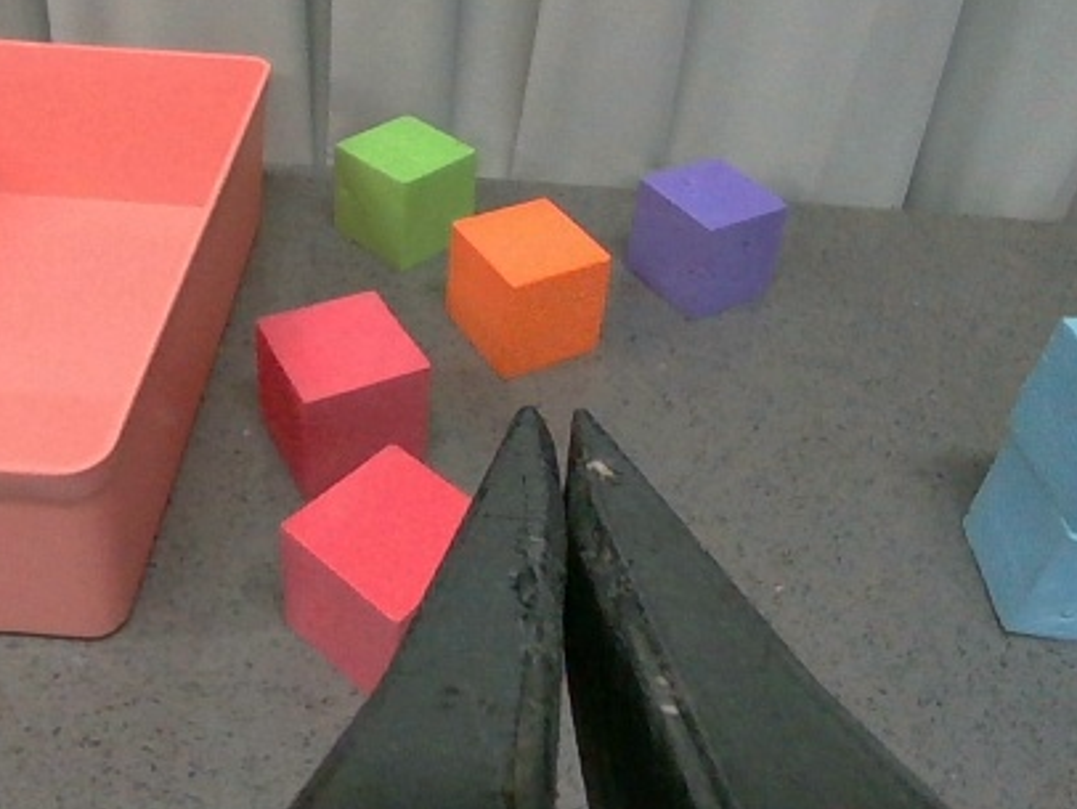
Input: Suppose the purple cube at (704, 224) stays put and the pink cube at (364, 550) gets nudged away from it. Seen from the camera, does the pink cube at (364, 550) slide left or right?
a) right b) left
Output: b) left
Input: Turned upside down by a half turn, would the image show the pink cube at (364, 550) in its left half?
a) yes b) no
Output: b) no
Input: To look directly at the purple cube at (704, 224), should a person facing the camera head-on turn right or left?
a) right b) left
Output: b) left
